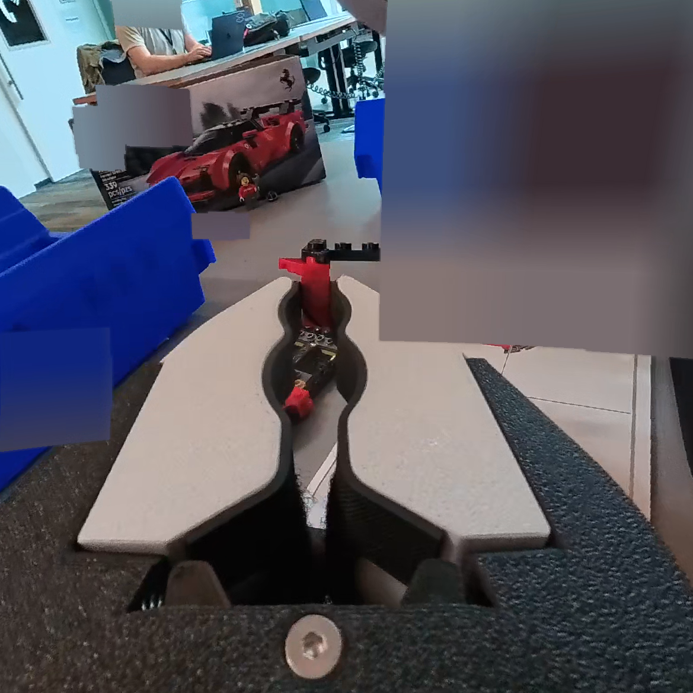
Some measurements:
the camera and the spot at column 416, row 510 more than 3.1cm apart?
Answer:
Yes.
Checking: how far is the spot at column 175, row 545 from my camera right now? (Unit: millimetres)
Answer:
64mm.
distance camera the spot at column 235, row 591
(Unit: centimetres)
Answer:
18.0cm.
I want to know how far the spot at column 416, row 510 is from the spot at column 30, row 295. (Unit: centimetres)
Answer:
24.6cm.
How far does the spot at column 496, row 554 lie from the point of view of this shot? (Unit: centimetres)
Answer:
6.6cm.
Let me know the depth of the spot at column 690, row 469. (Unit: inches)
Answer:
7.8in.
